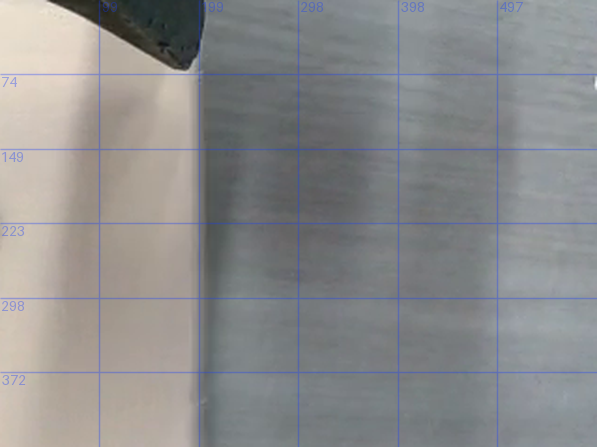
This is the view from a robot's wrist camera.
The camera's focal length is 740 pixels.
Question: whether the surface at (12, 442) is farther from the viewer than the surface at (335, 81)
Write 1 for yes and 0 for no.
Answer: 0

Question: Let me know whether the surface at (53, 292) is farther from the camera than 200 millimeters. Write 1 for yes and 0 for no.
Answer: 0

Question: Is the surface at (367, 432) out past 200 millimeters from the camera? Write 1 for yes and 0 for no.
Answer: 0

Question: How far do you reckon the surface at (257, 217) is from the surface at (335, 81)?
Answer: 40 millimeters

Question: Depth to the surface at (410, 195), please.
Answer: 180 millimeters

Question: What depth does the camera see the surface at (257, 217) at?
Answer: 173 millimeters

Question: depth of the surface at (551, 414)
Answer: 174 millimeters

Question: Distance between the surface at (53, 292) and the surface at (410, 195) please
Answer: 83 millimeters

